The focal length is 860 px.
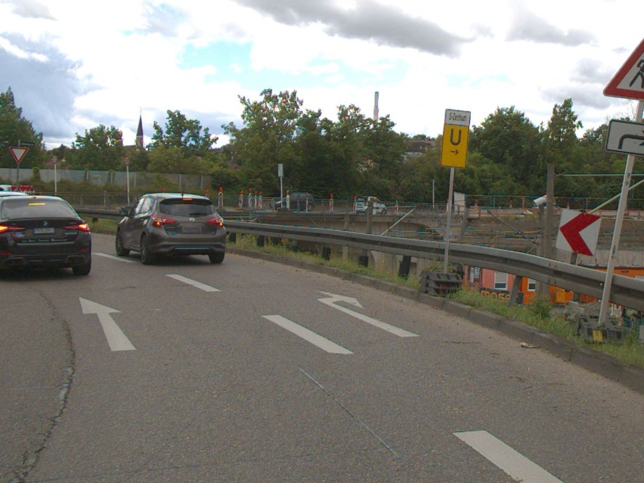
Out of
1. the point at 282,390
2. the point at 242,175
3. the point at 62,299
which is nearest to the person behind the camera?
the point at 282,390

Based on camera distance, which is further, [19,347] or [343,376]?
[19,347]

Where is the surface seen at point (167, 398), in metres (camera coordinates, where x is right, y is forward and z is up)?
(-1.19, 6.88, -1.15)

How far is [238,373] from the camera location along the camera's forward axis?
7.89 metres

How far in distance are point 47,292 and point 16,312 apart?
2398 millimetres

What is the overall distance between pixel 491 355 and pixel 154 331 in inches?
158

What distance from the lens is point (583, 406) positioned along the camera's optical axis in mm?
6432

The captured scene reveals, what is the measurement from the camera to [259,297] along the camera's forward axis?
13.7 metres

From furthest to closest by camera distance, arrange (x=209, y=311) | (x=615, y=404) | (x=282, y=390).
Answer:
(x=209, y=311), (x=282, y=390), (x=615, y=404)

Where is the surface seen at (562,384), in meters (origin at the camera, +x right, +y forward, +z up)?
(2.04, 7.22, -1.16)

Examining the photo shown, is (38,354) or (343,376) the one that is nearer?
(343,376)

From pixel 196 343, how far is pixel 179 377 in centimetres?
174

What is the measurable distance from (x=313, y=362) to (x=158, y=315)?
155 inches

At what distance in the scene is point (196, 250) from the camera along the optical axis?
1874 cm

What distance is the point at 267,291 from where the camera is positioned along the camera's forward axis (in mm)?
14516

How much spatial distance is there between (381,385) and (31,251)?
10405 mm

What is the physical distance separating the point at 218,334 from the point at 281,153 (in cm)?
7051

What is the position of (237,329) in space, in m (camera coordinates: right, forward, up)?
(-0.99, 10.42, -0.98)

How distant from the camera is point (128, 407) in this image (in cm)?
661

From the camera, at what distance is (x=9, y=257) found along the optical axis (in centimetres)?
1566

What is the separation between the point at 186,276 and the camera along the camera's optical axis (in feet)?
56.4

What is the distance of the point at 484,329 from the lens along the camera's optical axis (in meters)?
10.3

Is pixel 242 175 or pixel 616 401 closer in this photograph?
pixel 616 401
